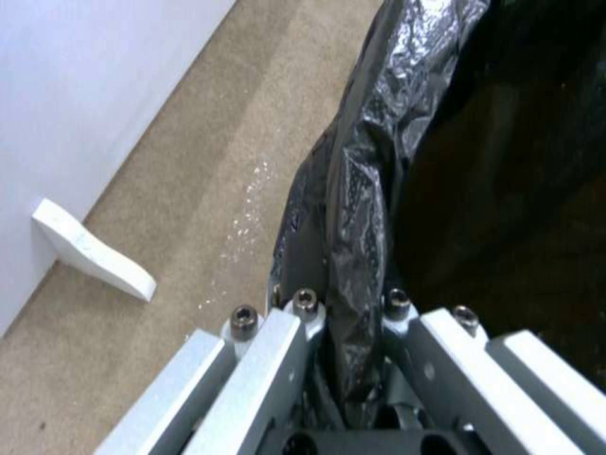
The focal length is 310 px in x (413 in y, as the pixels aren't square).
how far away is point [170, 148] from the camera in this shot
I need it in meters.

0.584

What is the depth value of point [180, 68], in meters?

0.618

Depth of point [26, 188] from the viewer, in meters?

0.364

